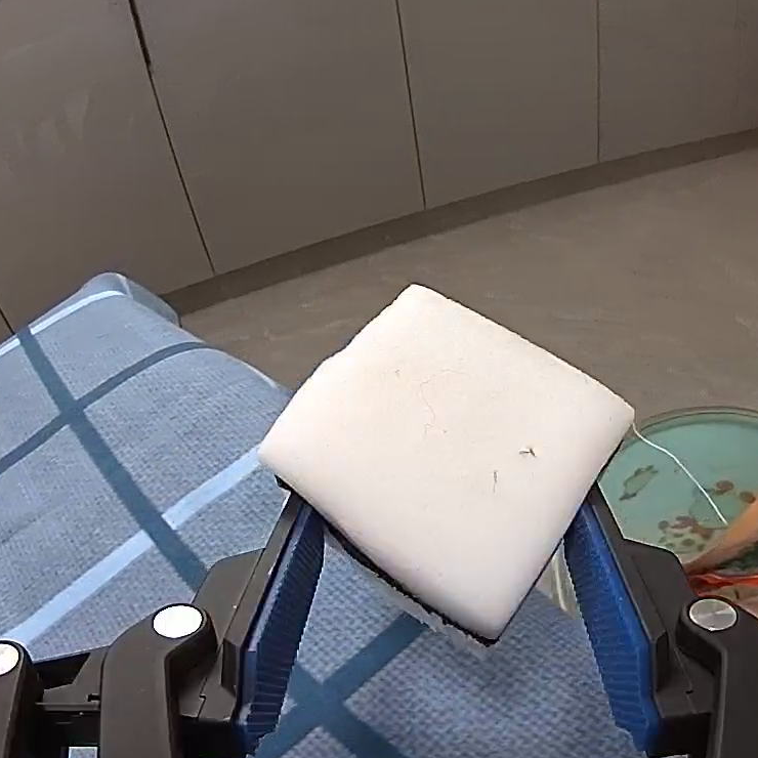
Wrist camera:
1. The white sponge located at <447, 444>: which way does the grey cabinet run located at <26, 87> have to move to get there, right or left?
right
2. To get to the grey cabinet run located at <26, 87>, what vertical direction in the photo does the white sponge located at <447, 444> need to move in?
up
3. Is the white sponge located at <447, 444> narrow enough to fit between the fingers when they open to 30 millimetres? (Y/N)
N
4. The grey cabinet run located at <26, 87> is fixed. To meet it, should the white sponge located at <447, 444> go farther from the camera or closer to the camera? Reply with one of those two words.
farther
